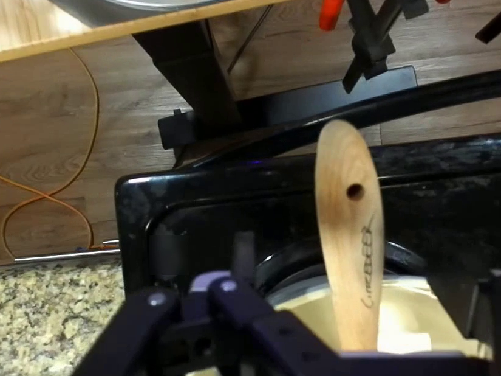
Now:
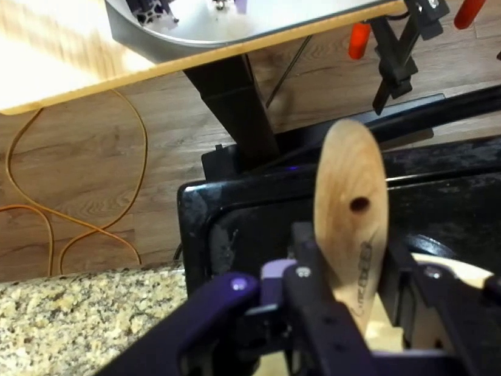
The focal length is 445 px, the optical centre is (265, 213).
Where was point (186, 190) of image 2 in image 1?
[125, 183]
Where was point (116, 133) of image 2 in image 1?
[64, 91]
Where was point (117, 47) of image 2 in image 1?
[43, 4]
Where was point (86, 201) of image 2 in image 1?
[31, 165]
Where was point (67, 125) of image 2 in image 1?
[7, 80]
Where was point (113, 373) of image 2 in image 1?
on the gripper
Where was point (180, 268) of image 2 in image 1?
[120, 267]
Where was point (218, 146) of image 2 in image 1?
[176, 111]
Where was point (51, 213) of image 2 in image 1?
out of view
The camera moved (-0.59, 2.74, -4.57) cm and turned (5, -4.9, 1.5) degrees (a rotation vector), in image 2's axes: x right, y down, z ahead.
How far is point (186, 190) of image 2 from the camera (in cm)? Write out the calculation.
Match in image 1: (125, 183)
Lens distortion: small
With the camera's turn undone = (125, 183) rotated by (-5, 4.9, -1.5) degrees = (166, 225)
Parallax in y = 225 - 190 = 35 px
Pixels from centre = 225 - 213 = 12 px
Depth = (focal length * move down - pixels from centre * move ahead) / parallax = (445 * 2.74 - 12 * (-4.57)) / 35 = (1219.3 - (-54.84)) / 35 = 1274.14 / 35 = 36.4 cm
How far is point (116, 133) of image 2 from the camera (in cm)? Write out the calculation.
Match in image 1: (64, 91)
Lens distortion: small
With the camera's turn undone = (64, 91) rotated by (-5, 4.9, -1.5) degrees = (109, 140)
Parallax in x = 109 - 116 = -7 px, too small to triangulate
Depth ~ 132.9 cm
